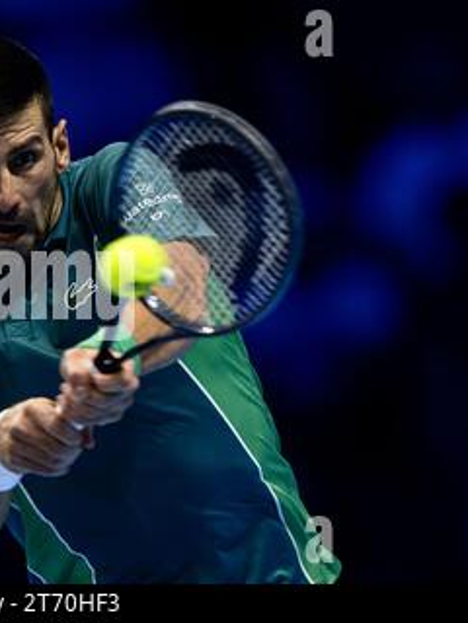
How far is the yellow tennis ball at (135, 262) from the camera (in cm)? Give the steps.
Endpoints: (97, 271), (172, 271)
Actual size ≈ 12.5 cm
Size in the image = 172 − 97 = 75 px
Focal length ≈ 3650 px
Depth = focal length × actual size / size in the image = 3650 × 12.5 / 75 = 608.3 cm
